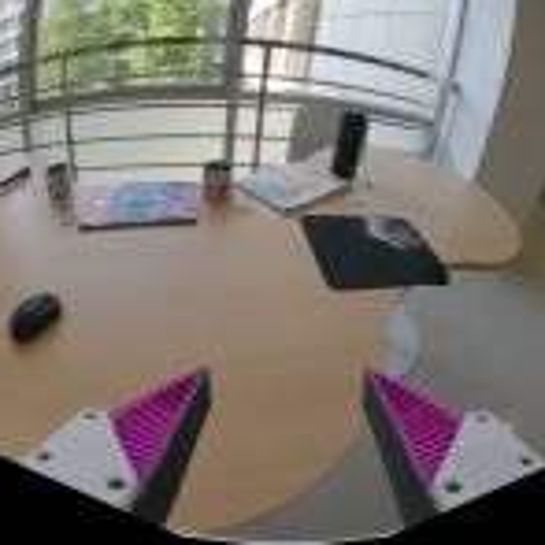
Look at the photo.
Question: How far does the camera sit from the light wooden table located at x=224, y=294, in metres?
Answer: 0.53

Question: I'd like to know which is nearer the camera: the small cup located at x=216, y=183 or pixel x=46, y=57.
Answer: small cup located at x=216, y=183

Question: The small dark mouse located at x=35, y=316: more than 0.2 m from the lens or not?
Answer: yes

Question: What's the camera's distance to pixel x=524, y=53, in metres?
Answer: 1.19

Question: Estimate depth: pixel x=235, y=139. In metres, please.
Answer: 1.97

